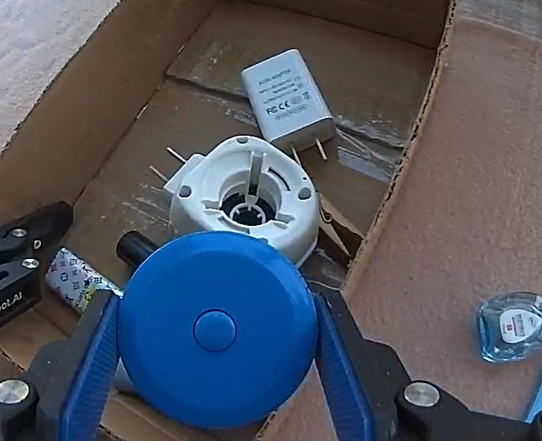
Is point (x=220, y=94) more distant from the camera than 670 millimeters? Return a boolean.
False
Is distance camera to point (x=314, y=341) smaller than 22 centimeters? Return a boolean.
True
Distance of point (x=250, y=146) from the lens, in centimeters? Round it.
20 centimeters.
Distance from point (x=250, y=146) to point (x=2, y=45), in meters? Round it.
0.28 meters.
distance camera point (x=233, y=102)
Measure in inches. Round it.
11 inches.
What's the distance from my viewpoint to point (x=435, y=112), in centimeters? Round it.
25 centimeters.
